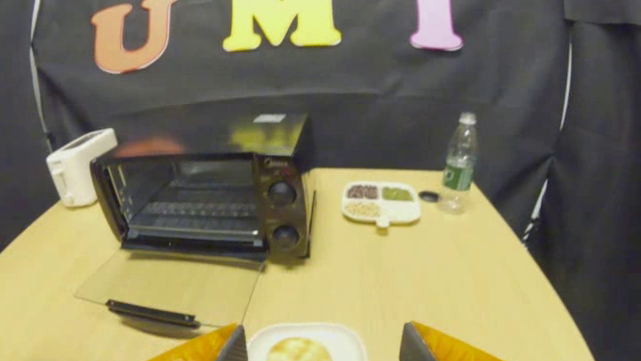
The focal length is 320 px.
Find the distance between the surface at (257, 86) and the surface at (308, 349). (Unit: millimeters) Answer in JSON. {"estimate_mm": 823}
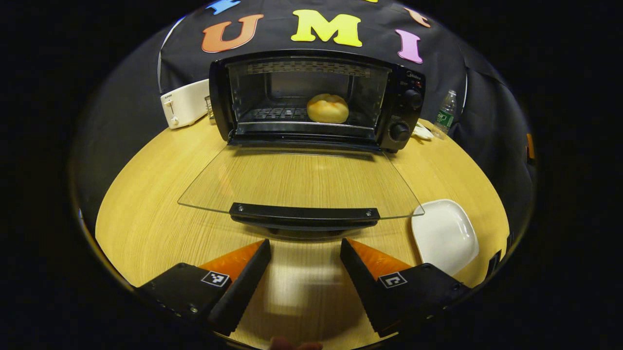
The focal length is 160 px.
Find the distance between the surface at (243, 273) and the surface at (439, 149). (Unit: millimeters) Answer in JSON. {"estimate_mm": 473}
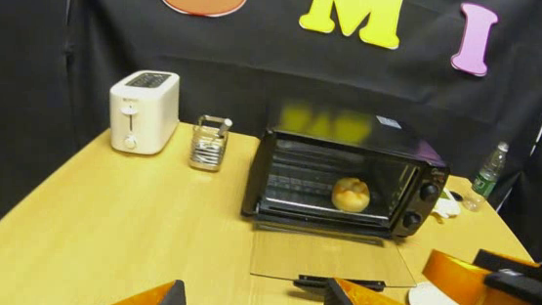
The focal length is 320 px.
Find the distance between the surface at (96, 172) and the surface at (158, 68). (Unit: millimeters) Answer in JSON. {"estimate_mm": 429}
